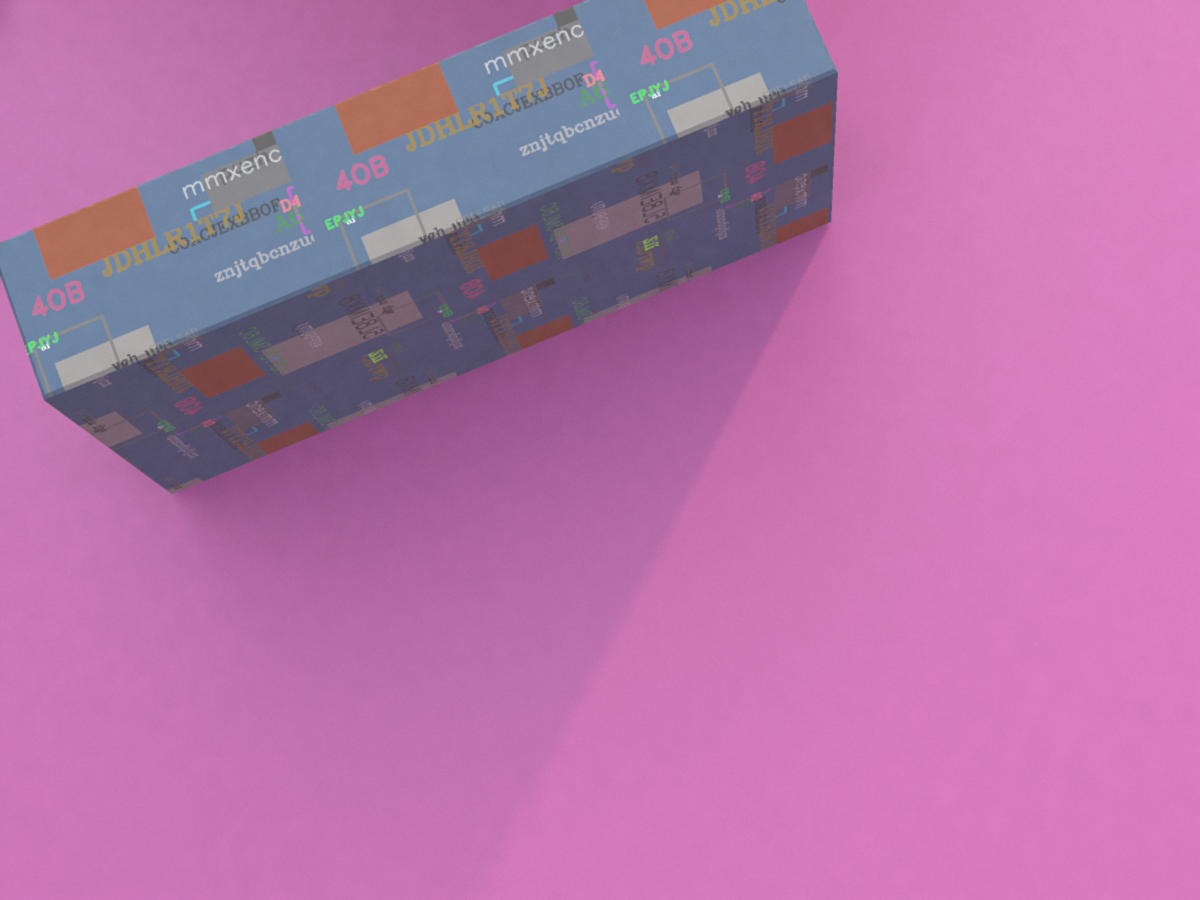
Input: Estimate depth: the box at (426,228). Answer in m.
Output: 0.458 metres.
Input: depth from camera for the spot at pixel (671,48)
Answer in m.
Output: 0.462 metres.
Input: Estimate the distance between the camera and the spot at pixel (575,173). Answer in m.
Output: 0.458 metres.
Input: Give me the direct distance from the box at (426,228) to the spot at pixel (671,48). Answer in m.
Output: 0.064 metres.
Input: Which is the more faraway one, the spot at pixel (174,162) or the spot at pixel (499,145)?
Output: The spot at pixel (174,162).
